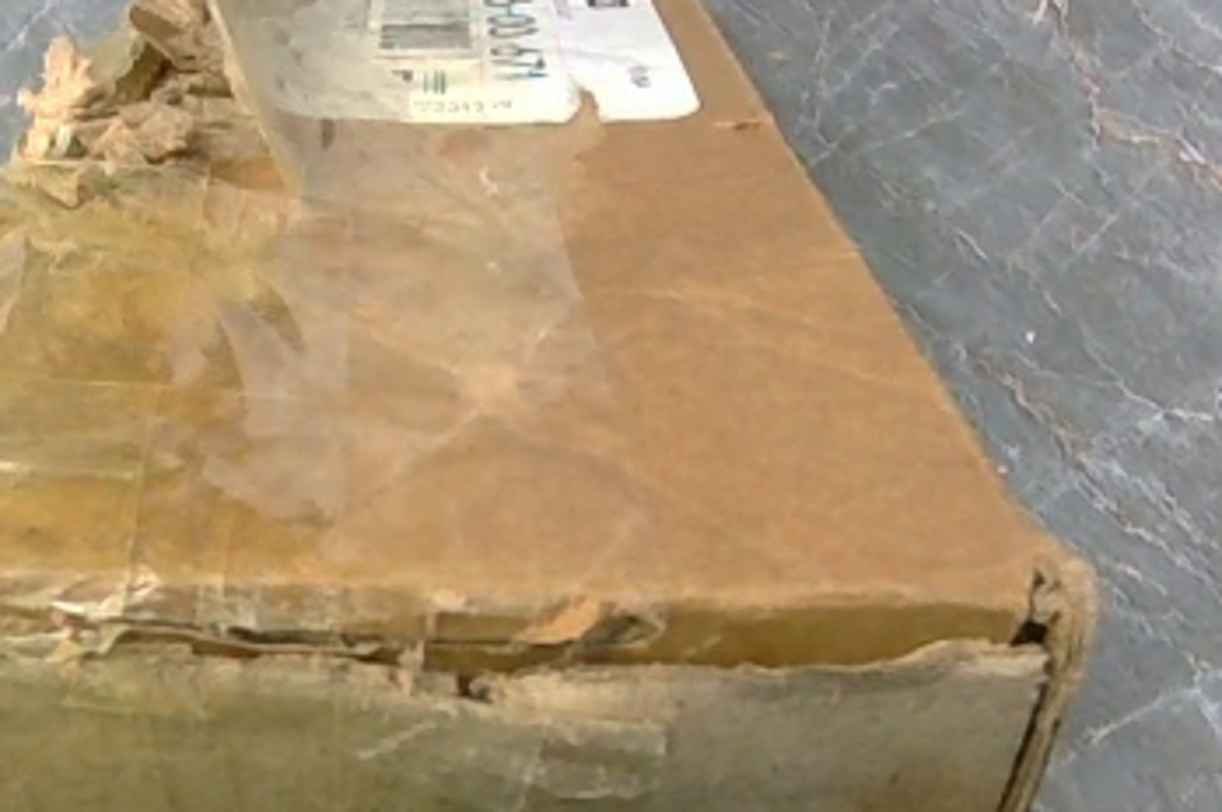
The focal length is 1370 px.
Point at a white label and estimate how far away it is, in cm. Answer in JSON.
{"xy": [491, 29], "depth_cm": 15.6}
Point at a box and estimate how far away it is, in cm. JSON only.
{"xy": [397, 659], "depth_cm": 7.1}
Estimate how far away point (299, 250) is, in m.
0.106
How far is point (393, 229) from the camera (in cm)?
11.0
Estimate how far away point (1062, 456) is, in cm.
26.4
